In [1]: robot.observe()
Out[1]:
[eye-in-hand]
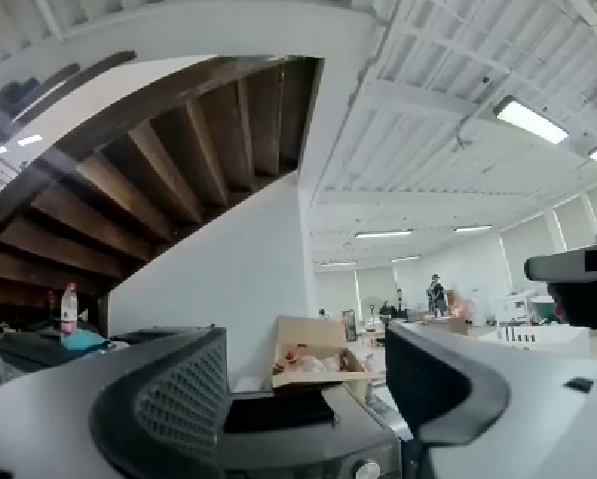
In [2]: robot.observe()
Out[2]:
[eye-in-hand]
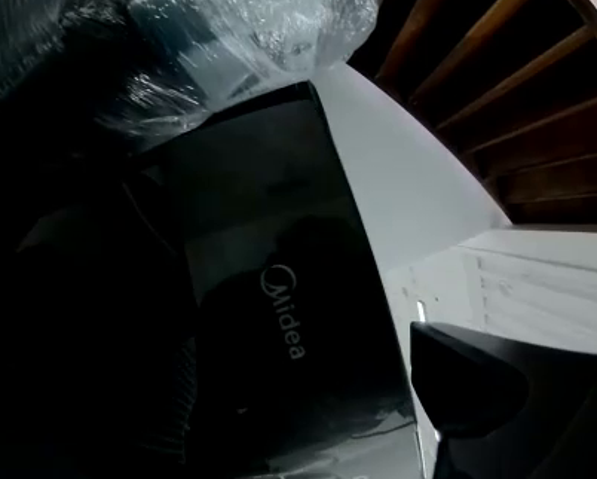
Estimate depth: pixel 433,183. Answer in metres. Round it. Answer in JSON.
{"answer_m": 1.4}
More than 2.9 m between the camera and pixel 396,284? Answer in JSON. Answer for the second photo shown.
{"answer": true}
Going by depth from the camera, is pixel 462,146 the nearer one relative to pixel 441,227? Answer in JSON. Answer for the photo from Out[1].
{"answer": true}
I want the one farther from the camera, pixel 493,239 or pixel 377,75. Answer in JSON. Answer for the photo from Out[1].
{"answer": "pixel 493,239"}
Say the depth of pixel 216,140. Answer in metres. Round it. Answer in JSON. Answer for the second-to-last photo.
{"answer_m": 1.3}
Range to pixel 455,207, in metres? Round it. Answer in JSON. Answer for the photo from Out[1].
{"answer_m": 3.5}
